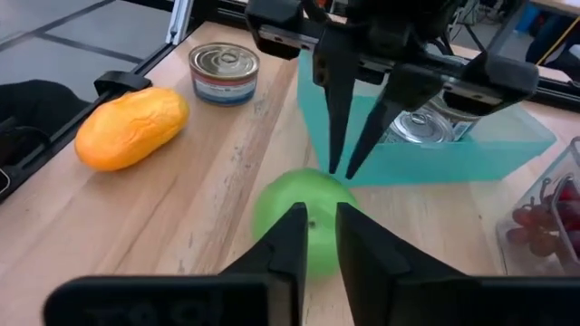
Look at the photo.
Q: In a Cartesian frame with y pointing up over the image, would subtracting the y of the yellow-orange oblong fruit seen at <133, 123> from the y of the green apple give a negative or positive number?
(1) positive
(2) negative
A: (2) negative
Q: Which side edge of the image does the yellow-orange oblong fruit seen at <133, 123> fail to be nearer to than the green apple, right or left?
(1) left
(2) right
A: (2) right
Q: If I poke the left side of the yellow-orange oblong fruit seen at <133, 123>, as seen in the image, does it move closer to the green apple?
(1) yes
(2) no
A: (1) yes
